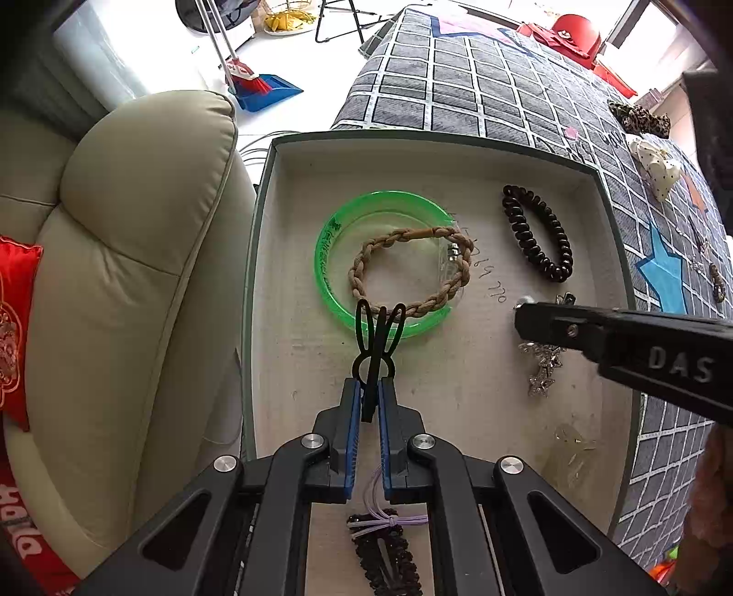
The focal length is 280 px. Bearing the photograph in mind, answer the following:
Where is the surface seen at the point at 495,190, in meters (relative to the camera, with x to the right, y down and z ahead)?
(0.078, -0.076, 0.151)

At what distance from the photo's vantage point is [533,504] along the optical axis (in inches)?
2.05

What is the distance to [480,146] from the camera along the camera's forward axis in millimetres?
133

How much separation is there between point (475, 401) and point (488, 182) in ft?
0.422

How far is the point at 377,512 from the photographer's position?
0.121m

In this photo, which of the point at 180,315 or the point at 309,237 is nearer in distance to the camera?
the point at 309,237

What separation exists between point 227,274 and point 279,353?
36.5cm

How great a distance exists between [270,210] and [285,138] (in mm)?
43

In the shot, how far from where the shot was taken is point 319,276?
0.132 metres

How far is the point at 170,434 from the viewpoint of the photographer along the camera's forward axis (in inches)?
13.46

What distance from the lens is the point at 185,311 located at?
0.357 meters

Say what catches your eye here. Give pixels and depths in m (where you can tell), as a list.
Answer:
- braided tan hair tie (407, 270)
- black rabbit-shaped hair clip (378, 339): 0.121 m
- dark sequinned clip (384, 554): 0.113 m
- purple elastic (388, 521): 0.116 m
- tray (458, 154): 0.138 m
- green bangle (329, 257)

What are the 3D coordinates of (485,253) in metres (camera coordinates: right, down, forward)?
(0.065, -0.033, 0.146)

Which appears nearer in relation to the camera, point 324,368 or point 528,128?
point 324,368

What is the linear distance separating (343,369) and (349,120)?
0.168 metres

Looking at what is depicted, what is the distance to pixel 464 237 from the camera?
0.396ft

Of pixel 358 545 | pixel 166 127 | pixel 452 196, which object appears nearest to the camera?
pixel 358 545

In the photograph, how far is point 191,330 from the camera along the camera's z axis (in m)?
0.378
